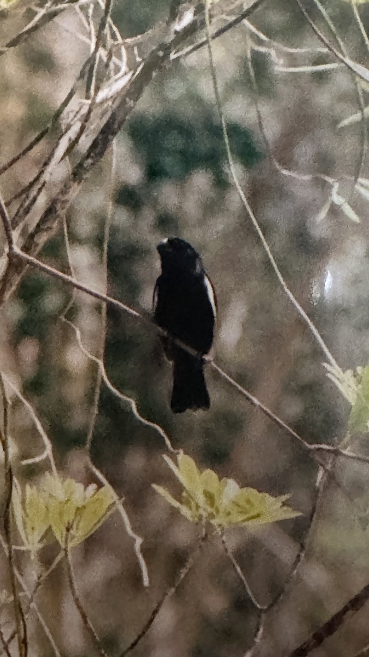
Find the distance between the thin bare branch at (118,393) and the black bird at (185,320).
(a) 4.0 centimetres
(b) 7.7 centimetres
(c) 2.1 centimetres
b
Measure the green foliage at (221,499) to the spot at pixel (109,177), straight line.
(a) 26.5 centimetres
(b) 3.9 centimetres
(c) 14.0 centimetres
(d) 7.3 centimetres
a
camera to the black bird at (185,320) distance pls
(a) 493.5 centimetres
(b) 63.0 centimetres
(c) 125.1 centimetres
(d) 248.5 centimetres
b
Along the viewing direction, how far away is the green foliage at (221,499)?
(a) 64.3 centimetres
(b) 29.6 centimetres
a
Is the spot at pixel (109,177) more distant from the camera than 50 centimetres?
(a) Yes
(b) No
a
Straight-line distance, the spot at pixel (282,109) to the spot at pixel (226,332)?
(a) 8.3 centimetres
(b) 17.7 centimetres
b
